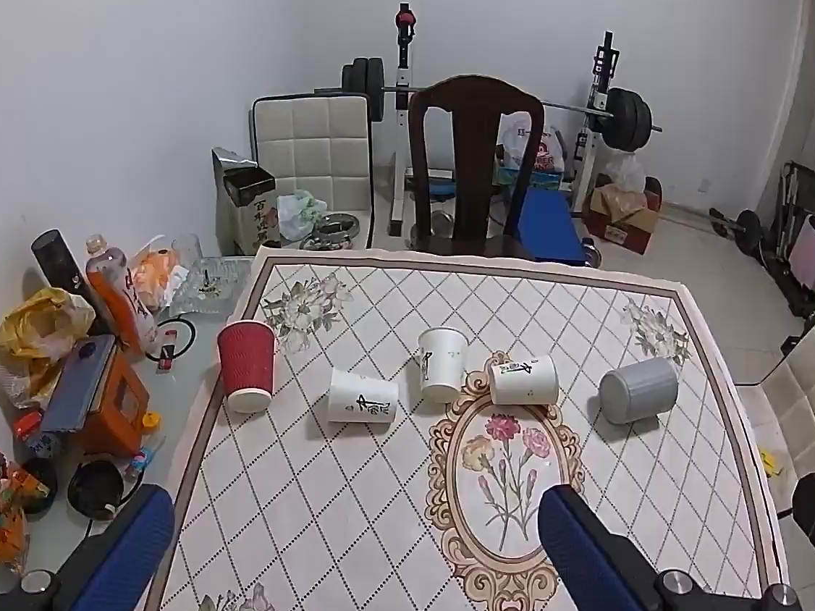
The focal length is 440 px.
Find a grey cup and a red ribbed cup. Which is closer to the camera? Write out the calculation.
Grey cup: at (638, 392), depth ≈ 53.6 cm
Red ribbed cup: at (245, 366), depth ≈ 61.5 cm
Comparison: 53.6 < 61.5
Closer: grey cup
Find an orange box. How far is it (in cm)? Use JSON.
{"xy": [111, 410], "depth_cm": 54.0}
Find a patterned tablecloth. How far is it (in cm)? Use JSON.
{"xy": [349, 518], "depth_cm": 53.2}
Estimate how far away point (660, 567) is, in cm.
43.7
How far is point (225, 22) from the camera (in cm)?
104.7
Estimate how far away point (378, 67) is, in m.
1.82
